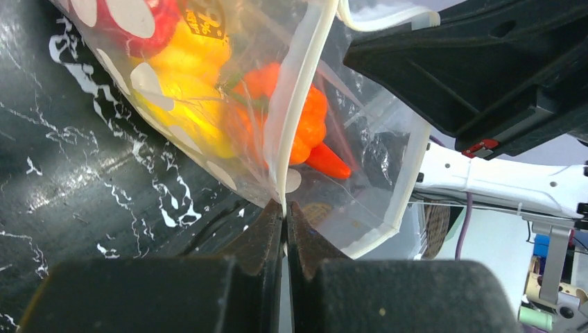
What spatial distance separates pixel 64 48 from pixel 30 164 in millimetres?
98

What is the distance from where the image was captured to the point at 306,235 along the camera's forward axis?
0.313 feet

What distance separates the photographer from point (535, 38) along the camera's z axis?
0.12 m

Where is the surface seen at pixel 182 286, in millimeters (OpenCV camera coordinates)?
(-11, 12, 31)

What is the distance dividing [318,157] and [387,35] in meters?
0.11

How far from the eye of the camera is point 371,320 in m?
0.03

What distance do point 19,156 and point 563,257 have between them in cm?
93.4

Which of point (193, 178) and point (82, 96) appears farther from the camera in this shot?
point (193, 178)

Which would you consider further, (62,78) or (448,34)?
(62,78)

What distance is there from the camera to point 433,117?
177 millimetres

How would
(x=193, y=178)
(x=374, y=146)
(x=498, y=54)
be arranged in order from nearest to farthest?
(x=498, y=54), (x=374, y=146), (x=193, y=178)

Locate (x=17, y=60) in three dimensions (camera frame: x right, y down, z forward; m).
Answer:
(-0.204, -0.082, 0.223)

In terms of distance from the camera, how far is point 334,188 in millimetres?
256

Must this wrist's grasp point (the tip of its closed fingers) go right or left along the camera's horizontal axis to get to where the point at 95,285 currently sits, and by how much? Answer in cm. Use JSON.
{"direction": "left", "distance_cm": 1.8}

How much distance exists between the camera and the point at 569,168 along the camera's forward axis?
1.200 ft

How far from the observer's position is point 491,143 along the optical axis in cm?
15.7

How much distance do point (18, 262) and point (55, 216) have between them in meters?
0.04

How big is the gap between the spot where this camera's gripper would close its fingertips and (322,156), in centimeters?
11.1

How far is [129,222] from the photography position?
0.30 metres

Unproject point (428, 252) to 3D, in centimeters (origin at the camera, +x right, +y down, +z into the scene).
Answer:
(61.7, 36.3, 131.0)

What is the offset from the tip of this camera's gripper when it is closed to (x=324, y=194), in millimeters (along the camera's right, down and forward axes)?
(32, 3, 105)

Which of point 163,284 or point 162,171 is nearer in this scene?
point 163,284

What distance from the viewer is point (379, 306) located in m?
0.03

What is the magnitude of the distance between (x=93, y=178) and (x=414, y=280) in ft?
1.00

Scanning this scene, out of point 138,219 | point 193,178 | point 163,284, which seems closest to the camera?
point 163,284

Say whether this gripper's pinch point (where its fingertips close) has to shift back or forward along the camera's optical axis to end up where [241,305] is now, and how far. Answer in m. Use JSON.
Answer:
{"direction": "back", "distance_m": 0.106}

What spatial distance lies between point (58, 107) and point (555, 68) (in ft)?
1.06
